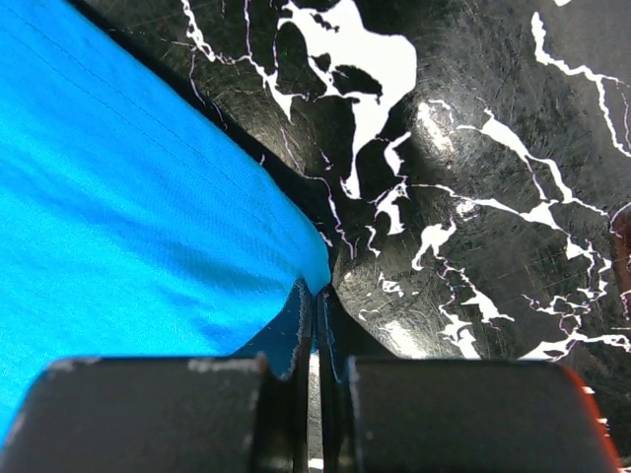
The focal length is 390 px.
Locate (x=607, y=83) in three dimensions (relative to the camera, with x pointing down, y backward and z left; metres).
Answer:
(-0.042, -0.103, -0.077)

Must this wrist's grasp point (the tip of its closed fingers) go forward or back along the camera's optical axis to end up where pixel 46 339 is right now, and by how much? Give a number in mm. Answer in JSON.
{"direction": "forward", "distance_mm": 31}

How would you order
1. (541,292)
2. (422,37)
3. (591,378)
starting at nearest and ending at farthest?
(422,37)
(541,292)
(591,378)

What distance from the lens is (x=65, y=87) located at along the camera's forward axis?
113 mm

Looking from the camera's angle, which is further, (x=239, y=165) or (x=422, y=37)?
(x=239, y=165)

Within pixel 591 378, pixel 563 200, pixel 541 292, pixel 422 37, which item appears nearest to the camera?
pixel 422 37

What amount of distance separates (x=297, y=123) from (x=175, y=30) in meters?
0.041

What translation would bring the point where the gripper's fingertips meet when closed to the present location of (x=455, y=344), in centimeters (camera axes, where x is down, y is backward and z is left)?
(2.4, -1.3, -5.9)

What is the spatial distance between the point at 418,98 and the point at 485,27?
2.3 centimetres

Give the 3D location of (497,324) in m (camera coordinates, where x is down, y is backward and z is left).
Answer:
(0.034, -0.154, -0.071)

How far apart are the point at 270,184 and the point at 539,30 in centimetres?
8.6

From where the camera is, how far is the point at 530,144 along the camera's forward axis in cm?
11.3

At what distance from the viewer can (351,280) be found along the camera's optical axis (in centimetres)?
14.8

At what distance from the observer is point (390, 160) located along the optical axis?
12.0cm

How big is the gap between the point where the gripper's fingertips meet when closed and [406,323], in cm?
4.1

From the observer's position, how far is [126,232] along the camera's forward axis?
139 mm

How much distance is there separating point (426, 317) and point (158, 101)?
123 millimetres

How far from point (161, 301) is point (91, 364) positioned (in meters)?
0.132

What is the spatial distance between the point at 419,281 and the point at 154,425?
0.125 m

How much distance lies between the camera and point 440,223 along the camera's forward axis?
0.131 meters

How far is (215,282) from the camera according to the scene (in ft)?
0.492

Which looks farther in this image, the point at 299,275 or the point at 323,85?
the point at 299,275

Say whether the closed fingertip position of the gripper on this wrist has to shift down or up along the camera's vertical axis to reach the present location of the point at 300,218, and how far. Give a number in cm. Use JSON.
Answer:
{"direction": "up", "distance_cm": 2.7}

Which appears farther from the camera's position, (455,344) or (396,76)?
(455,344)

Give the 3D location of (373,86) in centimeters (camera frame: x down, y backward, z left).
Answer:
(-4.4, -10.9, -1.5)

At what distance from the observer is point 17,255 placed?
5.97 inches

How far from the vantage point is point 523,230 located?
5.09 inches
